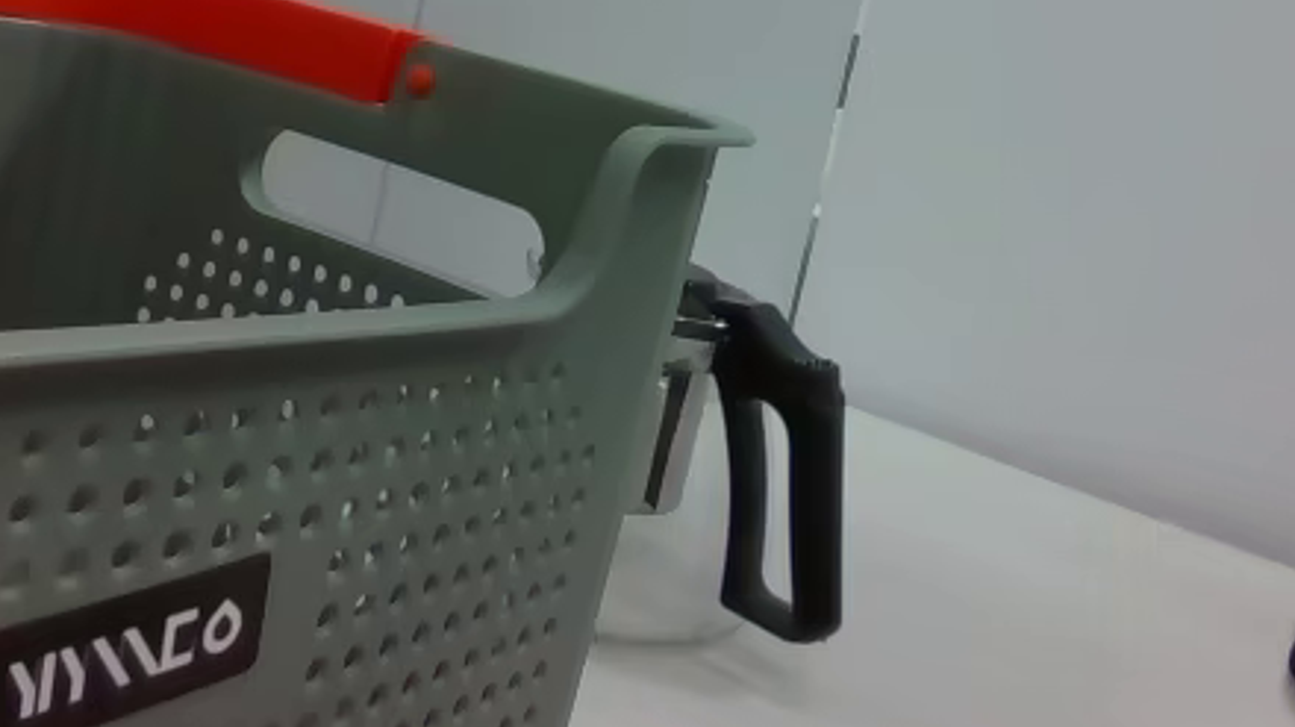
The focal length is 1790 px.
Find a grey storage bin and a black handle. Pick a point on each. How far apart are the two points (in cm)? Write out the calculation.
Grey storage bin: pixel (80, 484), depth ≈ 27.4 cm
Black handle: pixel (760, 366), depth ≈ 59.0 cm
Difference across the image ≈ 13.9 cm
Depth difference = 59.0 − 27.4 = 31.6 cm
Total distance = √(difference across the image² + depth difference²) = √(13.9² + 31.6²) = 34.5 cm
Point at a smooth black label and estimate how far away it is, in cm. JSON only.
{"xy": [54, 675], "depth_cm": 27.8}
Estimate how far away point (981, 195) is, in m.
0.97
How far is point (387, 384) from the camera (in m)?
0.33
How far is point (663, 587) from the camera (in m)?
0.66
